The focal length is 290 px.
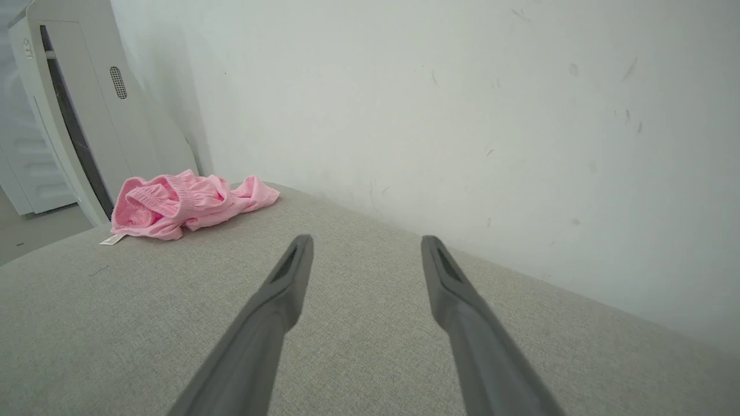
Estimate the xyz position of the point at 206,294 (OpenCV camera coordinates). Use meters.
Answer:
(-0.176, 0.070, 0.301)

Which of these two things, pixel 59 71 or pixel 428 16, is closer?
pixel 428 16

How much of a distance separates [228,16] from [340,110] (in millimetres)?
440

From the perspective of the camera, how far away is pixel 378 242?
415 millimetres

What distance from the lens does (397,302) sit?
29.5cm

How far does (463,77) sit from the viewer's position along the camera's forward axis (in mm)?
469

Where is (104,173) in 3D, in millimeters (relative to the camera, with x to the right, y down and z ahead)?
(-812, -170, 837)

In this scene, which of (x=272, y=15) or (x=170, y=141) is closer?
(x=272, y=15)

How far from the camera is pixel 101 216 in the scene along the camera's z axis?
2.872 feet

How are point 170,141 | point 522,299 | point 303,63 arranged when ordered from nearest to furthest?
1. point 522,299
2. point 303,63
3. point 170,141

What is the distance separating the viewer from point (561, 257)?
0.49m

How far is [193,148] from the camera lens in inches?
44.60

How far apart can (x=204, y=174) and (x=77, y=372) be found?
1.09 metres

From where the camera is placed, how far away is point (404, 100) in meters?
0.54

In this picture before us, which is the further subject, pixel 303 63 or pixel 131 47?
pixel 131 47

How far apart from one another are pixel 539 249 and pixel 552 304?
218mm

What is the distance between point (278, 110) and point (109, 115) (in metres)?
0.53

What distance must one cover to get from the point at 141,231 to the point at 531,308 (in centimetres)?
50.7

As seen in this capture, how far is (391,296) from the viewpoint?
0.30 meters

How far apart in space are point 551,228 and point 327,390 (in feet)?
1.47

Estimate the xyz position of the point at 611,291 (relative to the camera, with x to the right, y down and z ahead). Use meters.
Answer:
(0.398, 0.103, 0.459)

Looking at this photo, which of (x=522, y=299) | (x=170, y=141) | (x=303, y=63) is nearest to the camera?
(x=522, y=299)

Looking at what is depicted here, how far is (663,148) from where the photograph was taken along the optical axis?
1.180 feet
